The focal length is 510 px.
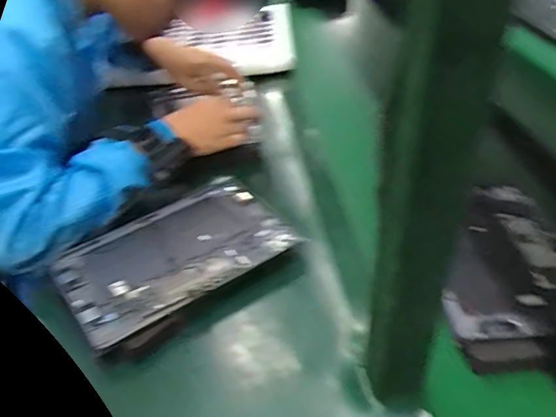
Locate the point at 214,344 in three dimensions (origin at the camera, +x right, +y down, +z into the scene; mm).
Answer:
(-63, 135, 506)

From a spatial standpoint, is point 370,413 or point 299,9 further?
point 299,9

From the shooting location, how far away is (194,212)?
650 mm

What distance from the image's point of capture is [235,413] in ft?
1.53

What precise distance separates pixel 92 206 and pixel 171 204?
0.10 metres

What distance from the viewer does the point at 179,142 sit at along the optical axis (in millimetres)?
660

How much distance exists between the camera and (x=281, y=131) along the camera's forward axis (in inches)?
32.70

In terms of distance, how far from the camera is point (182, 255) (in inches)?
22.80

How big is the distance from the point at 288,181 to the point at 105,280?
0.969 feet

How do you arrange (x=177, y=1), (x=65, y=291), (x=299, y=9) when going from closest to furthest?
1. (x=65, y=291)
2. (x=177, y=1)
3. (x=299, y=9)

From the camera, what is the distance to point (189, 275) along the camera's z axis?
0.56 metres

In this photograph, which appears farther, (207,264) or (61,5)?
(61,5)

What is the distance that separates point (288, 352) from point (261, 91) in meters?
0.55

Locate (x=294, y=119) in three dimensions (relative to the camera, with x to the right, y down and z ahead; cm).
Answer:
(2.8, -15.1, 86.7)

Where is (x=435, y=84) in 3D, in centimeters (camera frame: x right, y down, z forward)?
(8.8, -6.9, 28.5)

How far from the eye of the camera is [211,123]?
2.313 ft

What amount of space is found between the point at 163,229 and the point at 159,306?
13.8 cm

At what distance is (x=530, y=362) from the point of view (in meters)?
0.48

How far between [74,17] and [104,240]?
0.30 metres

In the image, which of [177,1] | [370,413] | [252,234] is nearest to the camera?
[370,413]

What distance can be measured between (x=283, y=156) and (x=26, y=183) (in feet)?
1.18

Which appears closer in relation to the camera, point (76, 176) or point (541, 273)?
point (541, 273)

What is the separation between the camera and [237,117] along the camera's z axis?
2.298 ft
